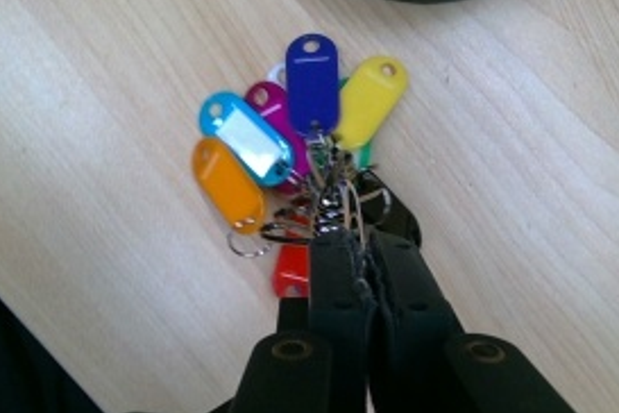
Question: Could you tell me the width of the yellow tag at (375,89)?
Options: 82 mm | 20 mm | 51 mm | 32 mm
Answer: 20 mm

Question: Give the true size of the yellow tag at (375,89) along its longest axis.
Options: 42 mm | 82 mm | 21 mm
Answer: 42 mm

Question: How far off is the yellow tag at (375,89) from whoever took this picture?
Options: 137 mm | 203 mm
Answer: 203 mm

